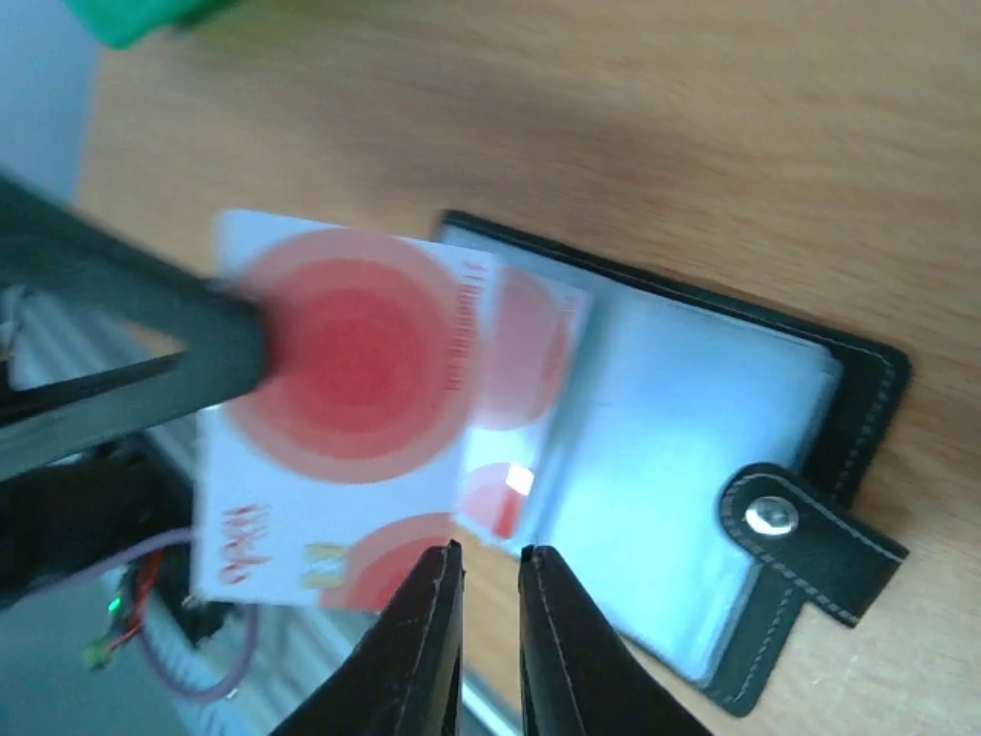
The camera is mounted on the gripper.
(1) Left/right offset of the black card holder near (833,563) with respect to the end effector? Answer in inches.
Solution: right 2.9 inches
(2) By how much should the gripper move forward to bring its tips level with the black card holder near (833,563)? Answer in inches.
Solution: 1.0 inches
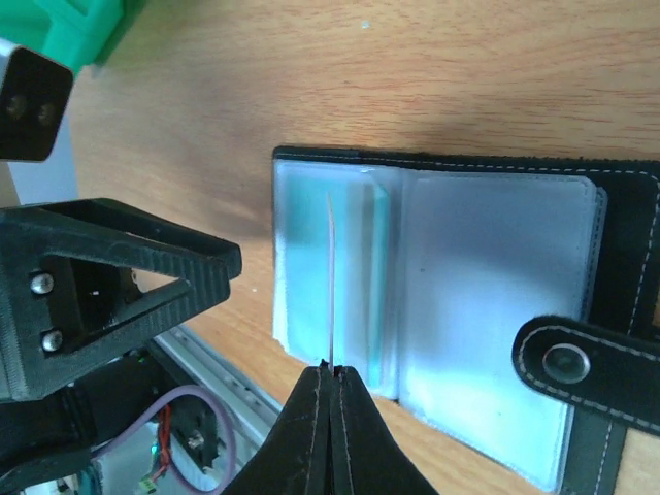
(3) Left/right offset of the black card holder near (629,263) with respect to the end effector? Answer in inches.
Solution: right 3.0 inches
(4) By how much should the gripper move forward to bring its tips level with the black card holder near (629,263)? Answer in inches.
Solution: 0.7 inches
